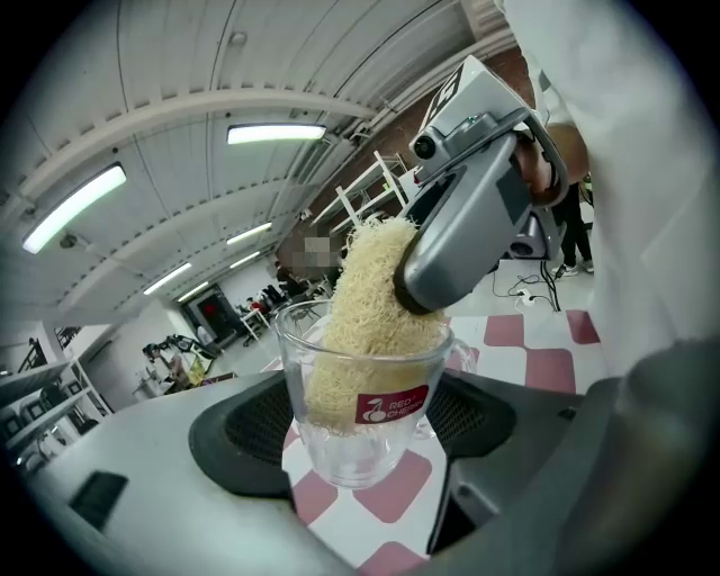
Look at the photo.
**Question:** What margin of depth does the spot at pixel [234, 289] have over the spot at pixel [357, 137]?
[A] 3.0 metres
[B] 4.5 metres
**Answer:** A

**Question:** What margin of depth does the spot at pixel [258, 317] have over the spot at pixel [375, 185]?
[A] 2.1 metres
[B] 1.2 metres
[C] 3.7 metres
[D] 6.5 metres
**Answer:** A

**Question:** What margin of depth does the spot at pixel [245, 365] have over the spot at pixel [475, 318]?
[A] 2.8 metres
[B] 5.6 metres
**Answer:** A

